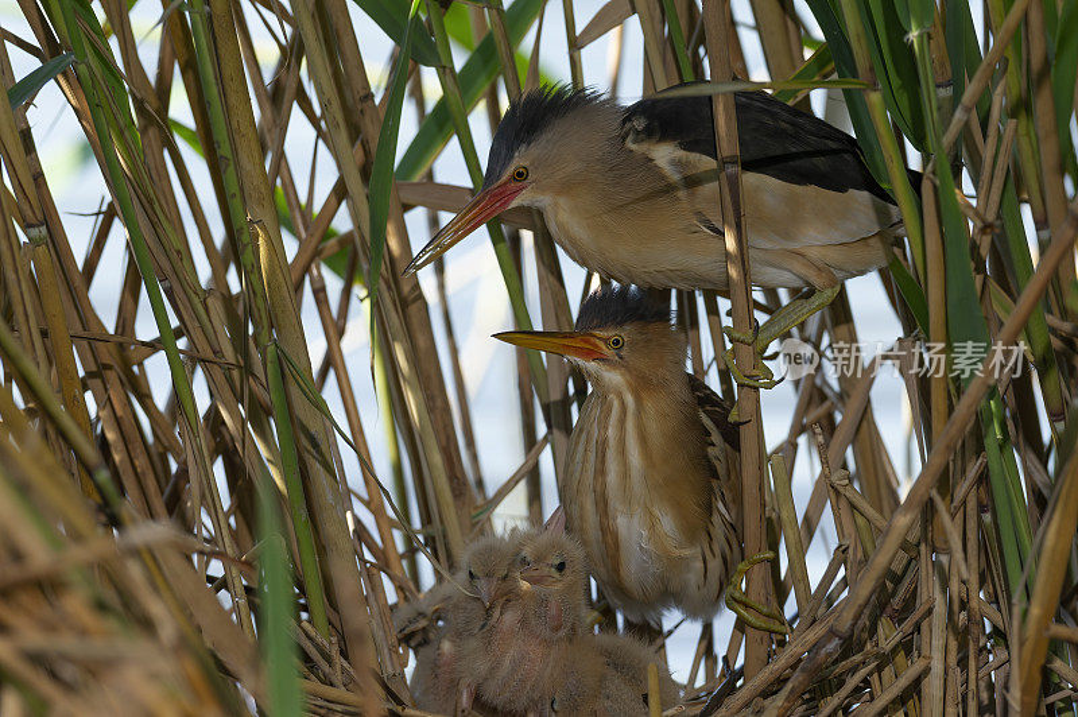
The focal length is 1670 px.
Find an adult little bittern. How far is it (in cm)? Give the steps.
Pixel: (674, 196)
Opposite edges: (488, 163), (896, 228)
Span in pixels = √((896 − 488)² + (228 − 163)²) = 413 px
Actual span ≈ 16.5 cm
Depth = focal length × actual span ÷ span in pixels = 1670 × 16.5 ÷ 413 = 66.7 cm
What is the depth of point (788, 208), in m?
0.660
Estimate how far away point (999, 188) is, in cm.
53.2
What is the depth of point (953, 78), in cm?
53.9
